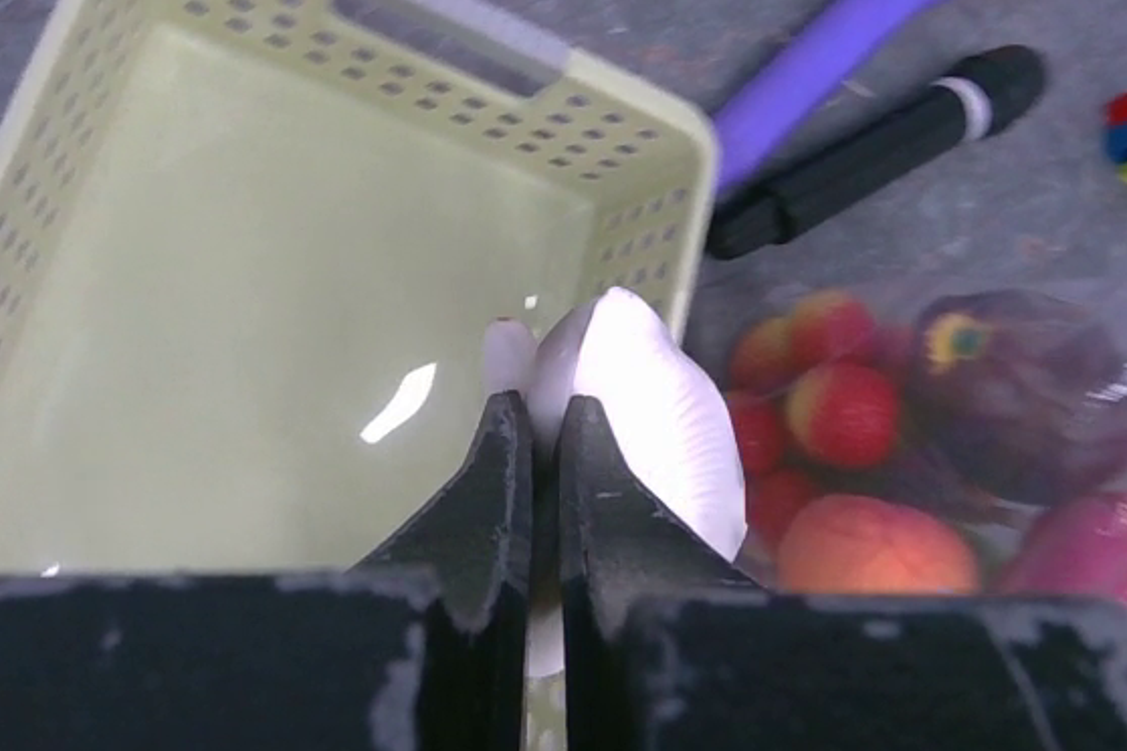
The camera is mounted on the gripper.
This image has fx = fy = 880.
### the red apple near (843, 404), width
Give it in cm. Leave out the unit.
3.9

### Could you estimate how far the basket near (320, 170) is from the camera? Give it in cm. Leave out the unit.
34.1

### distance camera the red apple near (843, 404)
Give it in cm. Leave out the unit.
31.2

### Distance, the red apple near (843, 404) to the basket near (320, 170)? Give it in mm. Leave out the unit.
216

